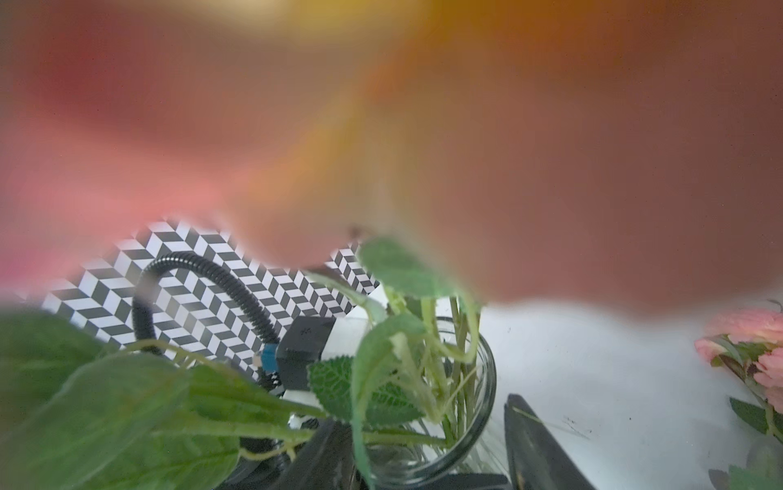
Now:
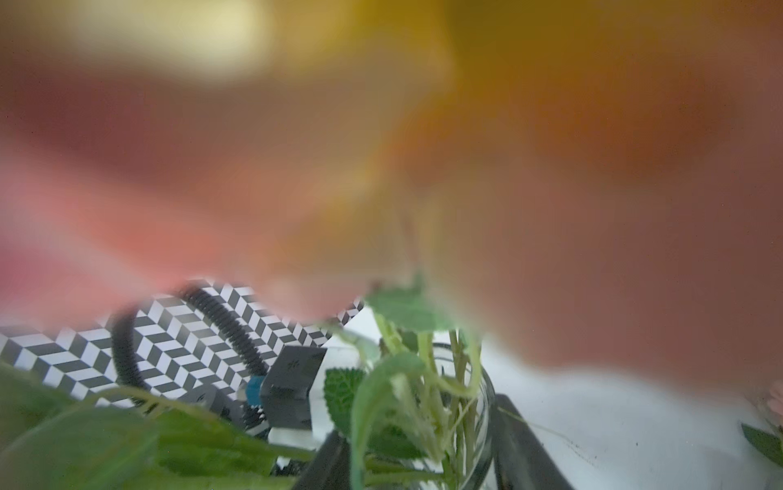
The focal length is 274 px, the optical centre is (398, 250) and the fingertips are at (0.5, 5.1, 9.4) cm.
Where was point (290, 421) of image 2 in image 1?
[303, 383]
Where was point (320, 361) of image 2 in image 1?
[330, 328]
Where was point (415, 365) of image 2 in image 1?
[416, 328]
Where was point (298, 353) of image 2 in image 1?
[309, 322]
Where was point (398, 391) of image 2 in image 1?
[398, 350]
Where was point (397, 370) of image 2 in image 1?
[397, 330]
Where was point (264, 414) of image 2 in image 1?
[278, 379]
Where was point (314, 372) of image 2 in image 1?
[325, 337]
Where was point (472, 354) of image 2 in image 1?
[471, 321]
